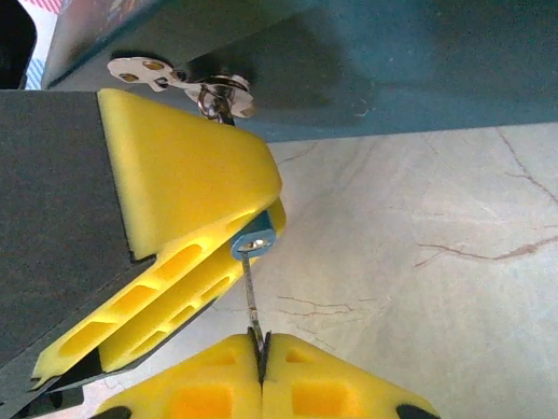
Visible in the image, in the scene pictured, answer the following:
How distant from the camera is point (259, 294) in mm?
149

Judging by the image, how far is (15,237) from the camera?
0.067 metres

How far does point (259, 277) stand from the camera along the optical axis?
151 mm

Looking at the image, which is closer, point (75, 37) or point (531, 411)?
point (531, 411)

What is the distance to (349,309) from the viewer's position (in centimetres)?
11.9

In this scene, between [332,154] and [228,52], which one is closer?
[228,52]

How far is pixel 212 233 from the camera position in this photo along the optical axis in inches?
3.27

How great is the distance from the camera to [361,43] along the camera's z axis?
2.98 inches

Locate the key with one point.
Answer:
(253,302)

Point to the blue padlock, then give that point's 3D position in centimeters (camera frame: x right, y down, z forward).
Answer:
[257, 229], at (-0.5, 0.5, 10.0)

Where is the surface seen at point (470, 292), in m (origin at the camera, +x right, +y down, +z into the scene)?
(0.042, 0.018, 0.095)

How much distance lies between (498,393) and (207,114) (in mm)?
90

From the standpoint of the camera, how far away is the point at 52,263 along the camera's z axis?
6.7 centimetres

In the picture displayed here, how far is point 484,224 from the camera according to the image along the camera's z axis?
0.314 ft

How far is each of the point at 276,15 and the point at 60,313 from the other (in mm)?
61

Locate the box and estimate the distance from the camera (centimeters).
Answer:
(400,27), 6.9 centimeters

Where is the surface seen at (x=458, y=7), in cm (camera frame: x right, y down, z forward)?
(2.6, -3.0, 6.2)

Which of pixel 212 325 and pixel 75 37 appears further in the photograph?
pixel 212 325

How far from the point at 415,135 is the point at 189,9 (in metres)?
0.068

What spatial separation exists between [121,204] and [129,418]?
0.034m
